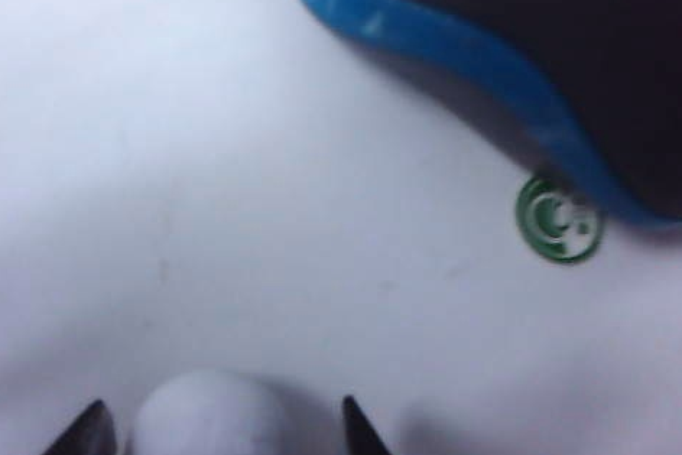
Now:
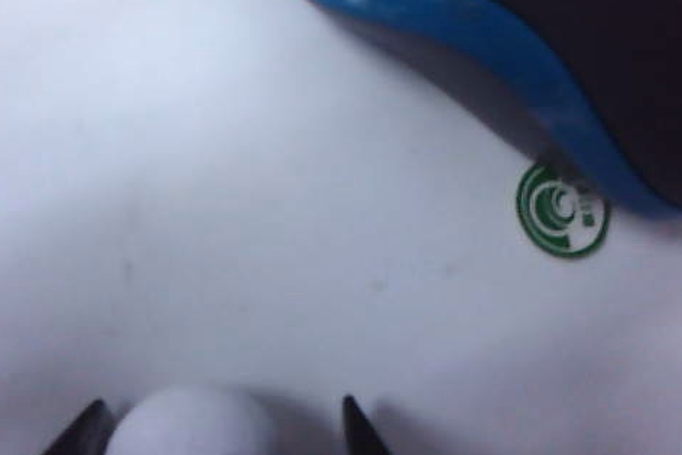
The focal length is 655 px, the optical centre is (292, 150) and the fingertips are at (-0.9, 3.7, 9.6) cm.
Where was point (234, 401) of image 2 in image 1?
[249, 388]
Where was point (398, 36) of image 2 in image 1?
[407, 61]
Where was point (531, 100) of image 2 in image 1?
[526, 120]
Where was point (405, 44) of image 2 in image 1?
[413, 67]
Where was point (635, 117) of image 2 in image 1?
[621, 136]
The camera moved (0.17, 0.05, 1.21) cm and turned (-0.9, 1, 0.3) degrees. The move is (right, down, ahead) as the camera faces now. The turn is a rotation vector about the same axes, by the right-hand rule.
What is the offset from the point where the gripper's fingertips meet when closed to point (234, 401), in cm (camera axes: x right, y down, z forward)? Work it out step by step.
Same point in image 1: (249, 388)
Lens distortion: small
Corrected for the turn = (249, 388) rotated by (0.9, -1, -0.3) degrees = (239, 377)
Parallax in y = 377 - 401 = -24 px
Pixels from centre = 377 - 150 = 227 px
Depth = (focal length * move down - pixels from centre * move ahead) / parallax = (655 * 0.05 - 227 * 1.21) / (-24) = (32.75 - 274.67) / (-24) = -241.92 / (-24) = 10.1 cm
Right of the camera = (x - centre x) * depth / focal length = (234 - 292) * 10.1 / 655 = -0.9 cm
Down from the camera = (y - centre y) * depth / focal length = (401 - 150) * 10.1 / 655 = 3.9 cm
From the fingertips = (right, down, depth) - fingertips = (-0.9, 3.9, 10.1) - (-0.9, 3.7, 9.6) = (0.0, 0.2, 0.5) cm
Would the fingertips close on that exact spot? yes
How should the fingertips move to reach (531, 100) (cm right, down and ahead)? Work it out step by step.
Same point in image 1: (526, 120)
Lens distortion: small
Corrected for the turn = (526, 120) rotated by (0.9, -1, -0.3) degrees = (513, 109)
Parallax in x = 513 - 531 = -18 px
Pixels from centre = 513 - 292 = 221 px
Depth = (focal length * move right - pixels from centre * move ahead) / parallax = (655 * 0.17 - 221 * 1.21) / (-18) = (111.35 - 267.41) / (-18) = -156.06 / (-18) = 8.7 cm
Right of the camera = (x - centre x) * depth / focal length = (531 - 292) * 8.7 / 655 = 3.2 cm
Down from the camera = (y - centre y) * depth / focal length = (100 - 150) * 8.7 / 655 = -0.7 cm
From the fingertips = (right, down, depth) - fingertips = (3.2, -0.7, 8.7) - (-0.9, 3.7, 9.6) = (4.1, -4.4, -0.9) cm
Would the fingertips close on that exact spot? no
